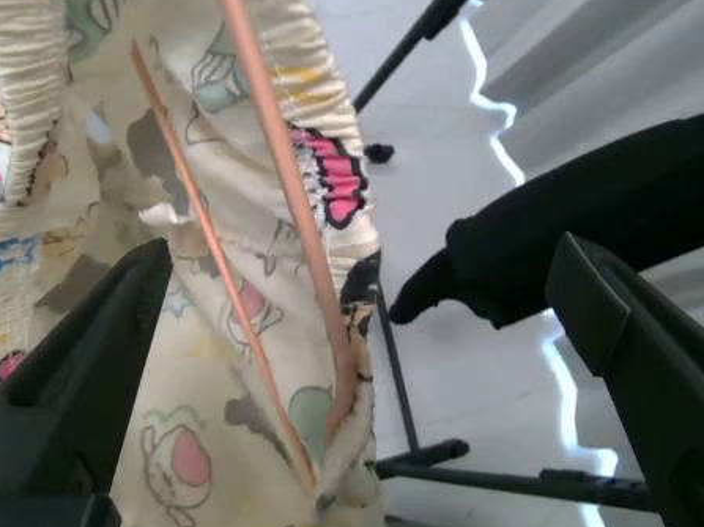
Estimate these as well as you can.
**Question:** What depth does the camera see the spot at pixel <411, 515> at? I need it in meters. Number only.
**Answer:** 1.08

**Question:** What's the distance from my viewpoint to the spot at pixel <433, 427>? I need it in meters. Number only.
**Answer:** 1.16

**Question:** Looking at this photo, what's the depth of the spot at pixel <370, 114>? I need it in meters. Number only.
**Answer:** 1.30

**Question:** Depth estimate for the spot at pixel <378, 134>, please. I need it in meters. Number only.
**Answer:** 1.30

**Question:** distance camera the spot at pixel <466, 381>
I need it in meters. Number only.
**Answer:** 1.22

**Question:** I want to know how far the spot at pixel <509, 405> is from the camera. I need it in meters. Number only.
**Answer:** 1.25

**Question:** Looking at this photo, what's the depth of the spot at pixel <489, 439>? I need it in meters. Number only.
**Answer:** 1.21

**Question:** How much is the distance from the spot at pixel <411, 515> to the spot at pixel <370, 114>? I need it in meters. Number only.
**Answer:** 0.95

